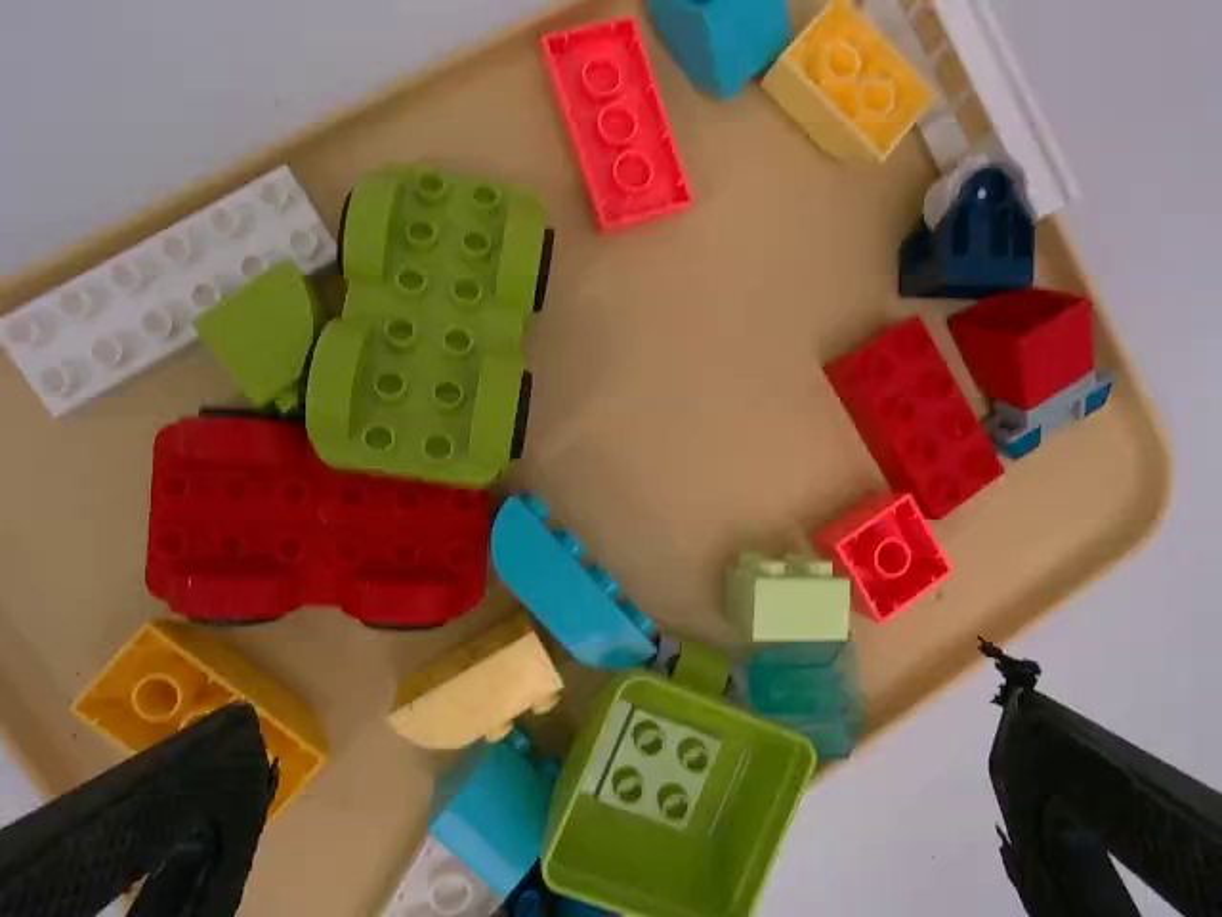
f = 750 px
[request] From the camera's viewpoint, should the long white brick at pixel (168,287) be moved right or left to close the sideways gap to the green car?
[reply] right
[request] Were the long white brick at pixel (168,287) and the green car swapped, would the camera then see the long white brick at pixel (168,287) to the right or left of the green car?
[reply] right
